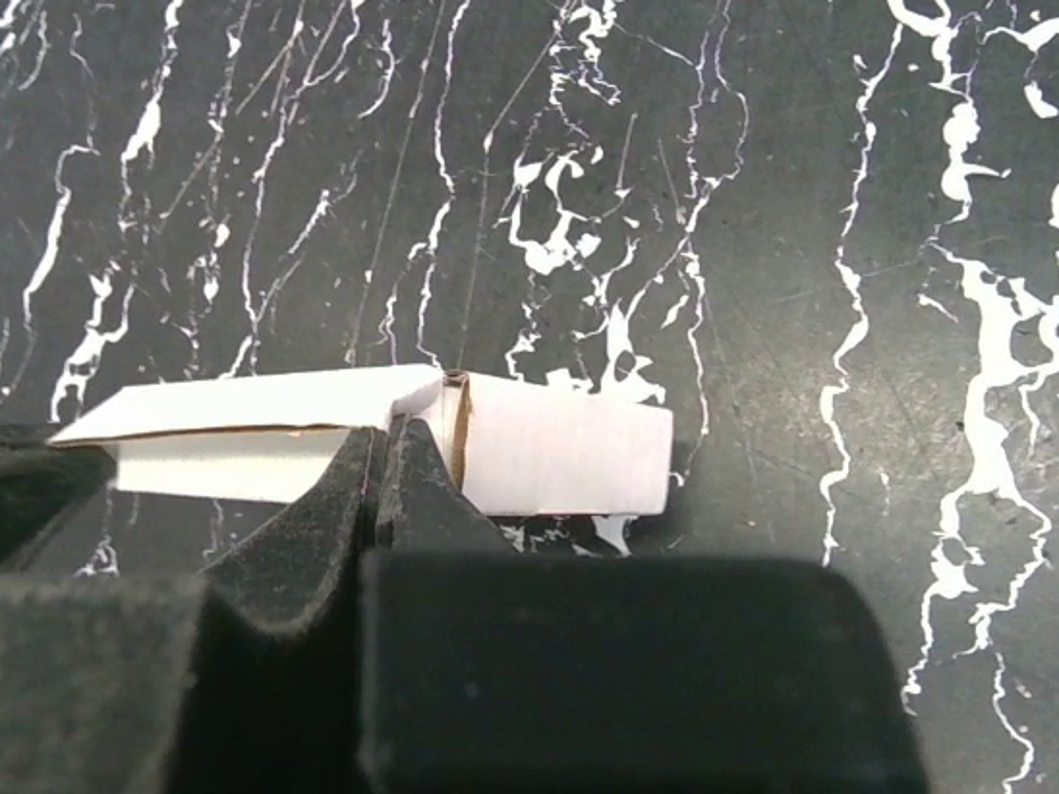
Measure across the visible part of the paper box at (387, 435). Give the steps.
True size ≈ 16.3 cm
Edges: (81, 418), (669, 452)
Size in the image = √((669 − 81)² + (452 − 418)²) = 589 px
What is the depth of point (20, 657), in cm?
3.1
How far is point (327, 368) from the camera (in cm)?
29.9
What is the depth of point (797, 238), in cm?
24.6
